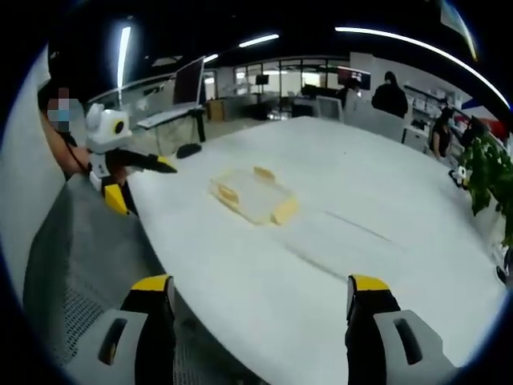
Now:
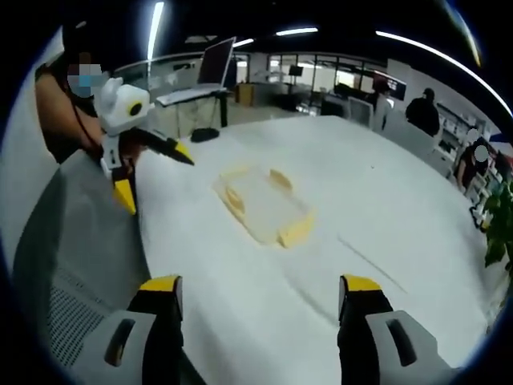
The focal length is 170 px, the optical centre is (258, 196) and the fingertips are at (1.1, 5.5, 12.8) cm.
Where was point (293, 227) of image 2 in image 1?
[282, 208]
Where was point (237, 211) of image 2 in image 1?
[232, 203]
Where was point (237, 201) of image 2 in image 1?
[231, 195]
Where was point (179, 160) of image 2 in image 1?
[164, 171]
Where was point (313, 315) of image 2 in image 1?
[312, 271]
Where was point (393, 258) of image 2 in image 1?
[379, 221]
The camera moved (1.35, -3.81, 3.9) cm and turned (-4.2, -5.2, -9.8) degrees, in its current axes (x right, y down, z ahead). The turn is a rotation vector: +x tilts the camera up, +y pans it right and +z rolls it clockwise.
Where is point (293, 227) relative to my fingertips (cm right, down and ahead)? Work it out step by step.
Same point in image 1: (282, 208)
Lens distortion: small
With the camera's turn undone = (282, 208) rotated by (4.2, 5.2, 9.8) degrees = (296, 201)
Shift in y = 201 - 227 = -26 px
Pixels from centre = 201 - 196 = 5 px
Depth = (focal length · move down - pixels from centre · move ahead) / shift = (170 · (-3.81) - 5 · 3.9) / (-26) = (-647.7 - 19.5) / (-26) = -667.2 / (-26) = 25.7 cm
Right of the camera = (x - centre x) · depth / focal length = (293 - 258) · 25.7 / 170 = 5.3 cm
Down from the camera = (y - centre y) · depth / focal length = (227 - 196) · 25.7 / 170 = 4.7 cm
Offset = (right, down, depth) - fingertips = (5.3, 4.7, 25.7) - (1.1, 5.5, 12.8) = (4.2, -0.8, 12.9) cm
If I closed now, would that point be between the fingertips? no
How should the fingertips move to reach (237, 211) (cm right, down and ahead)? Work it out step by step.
Same point in image 1: (232, 203)
Lens distortion: small
With the camera's turn undone = (232, 203) rotated by (4.2, 5.2, 9.8) degrees = (248, 187)
Shift in y = 187 - 211 = -24 px
Pixels from centre = 187 - 196 = -9 px
Depth = (focal length · move down - pixels from centre · move ahead) / shift = (170 · (-3.81) - (-9) · 3.9) / (-24) = (-647.7 - (-35.1)) / (-24) = -612.6 / (-24) = 25.5 cm
Right of the camera = (x - centre x) · depth / focal length = (237 - 258) · 25.5 / 170 = -3.1 cm
Down from the camera = (y - centre y) · depth / focal length = (211 - 196) · 25.5 / 170 = 2.2 cm
Offset = (right, down, depth) - fingertips = (-3.1, 2.2, 25.5) - (1.1, 5.5, 12.8) = (-4.2, -3.3, 12.7) cm
If I closed now, would that point be between the fingertips? no
